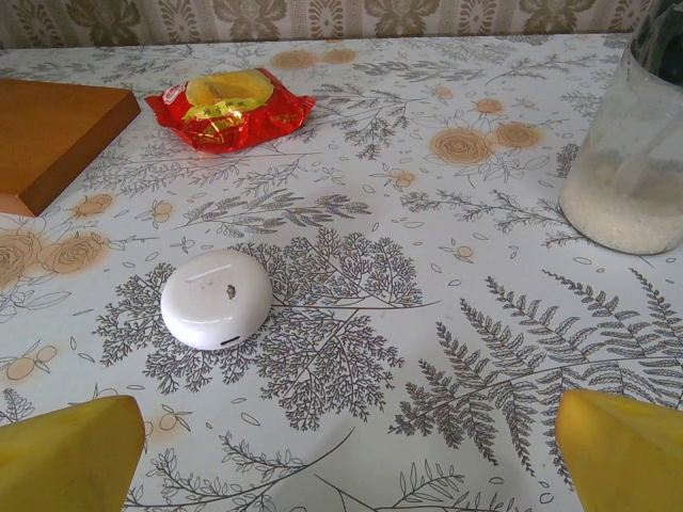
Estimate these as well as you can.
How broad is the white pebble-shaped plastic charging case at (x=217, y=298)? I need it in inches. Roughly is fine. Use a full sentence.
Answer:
The estimated width of the white pebble-shaped plastic charging case at (x=217, y=298) is 2 inches.
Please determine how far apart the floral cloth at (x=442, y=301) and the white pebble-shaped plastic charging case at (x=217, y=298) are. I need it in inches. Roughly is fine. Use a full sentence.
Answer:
Taking depth into account, the floral cloth at (x=442, y=301) and the white pebble-shaped plastic charging case at (x=217, y=298) are 4 inches apart.
